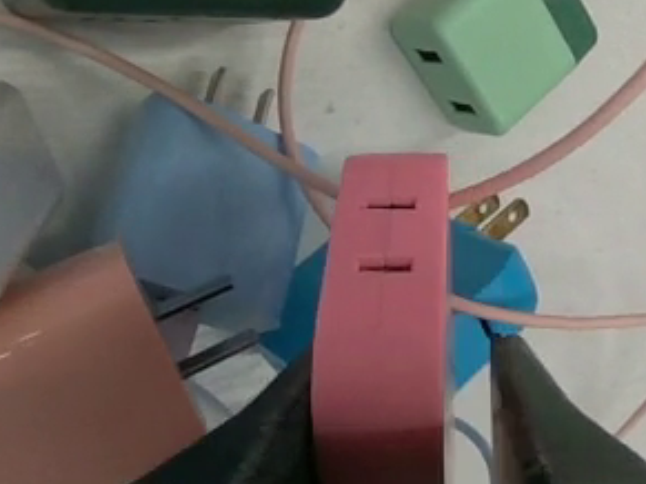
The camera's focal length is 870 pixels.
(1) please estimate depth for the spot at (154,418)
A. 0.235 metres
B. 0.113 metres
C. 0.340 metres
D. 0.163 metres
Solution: D
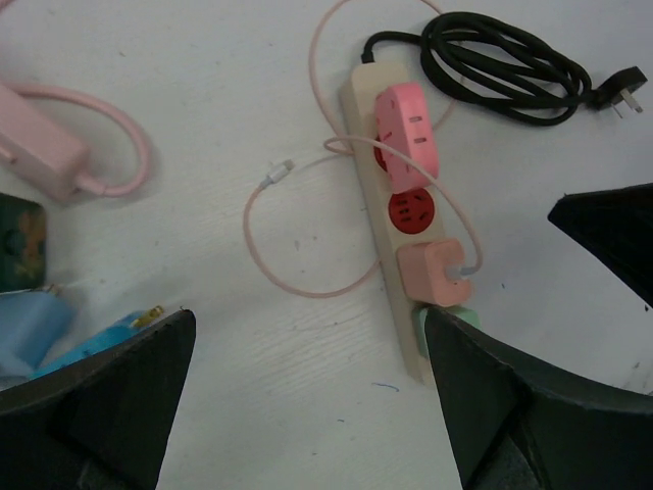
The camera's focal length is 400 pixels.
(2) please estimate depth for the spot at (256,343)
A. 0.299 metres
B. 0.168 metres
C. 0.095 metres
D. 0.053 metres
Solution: A
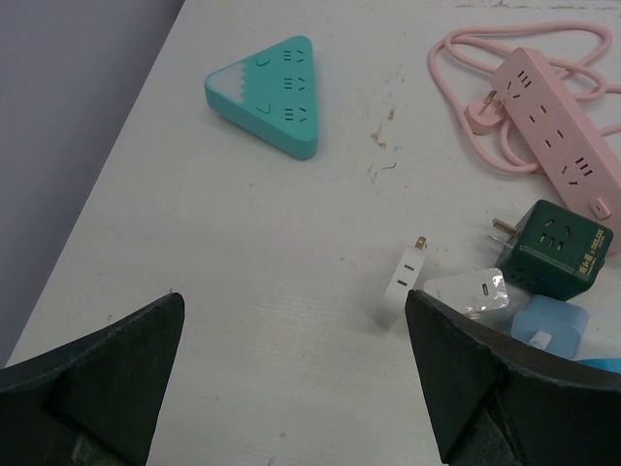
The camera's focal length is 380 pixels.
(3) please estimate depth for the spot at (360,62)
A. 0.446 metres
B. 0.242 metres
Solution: A
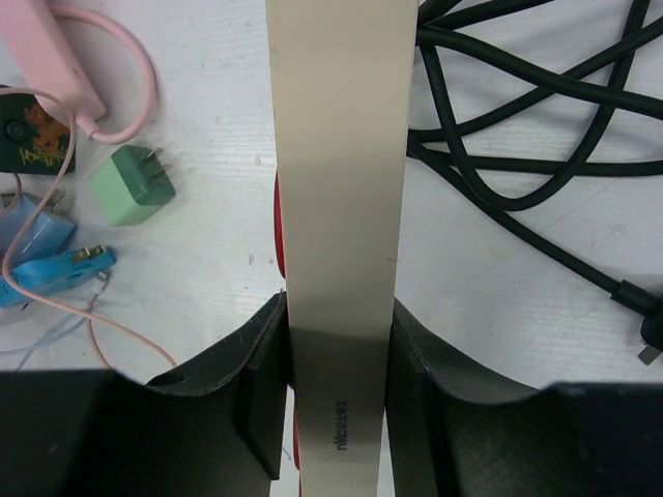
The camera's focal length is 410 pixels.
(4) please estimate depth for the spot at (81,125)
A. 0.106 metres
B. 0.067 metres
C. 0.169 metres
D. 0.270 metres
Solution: D
